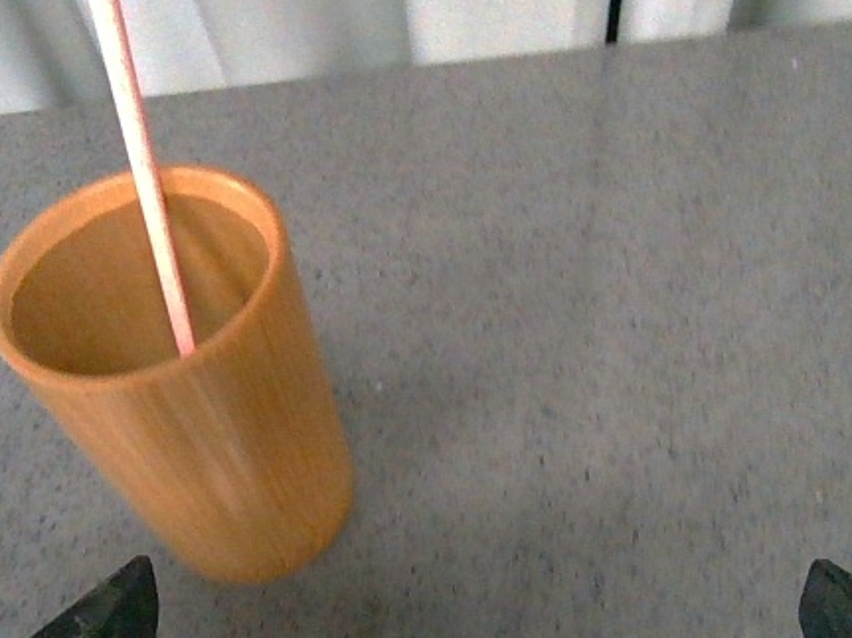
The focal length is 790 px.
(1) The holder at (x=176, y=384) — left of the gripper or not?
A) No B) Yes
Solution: B
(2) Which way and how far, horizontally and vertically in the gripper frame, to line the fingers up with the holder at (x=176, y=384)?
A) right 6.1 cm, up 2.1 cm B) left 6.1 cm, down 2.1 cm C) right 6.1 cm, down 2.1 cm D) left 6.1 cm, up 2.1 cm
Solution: B
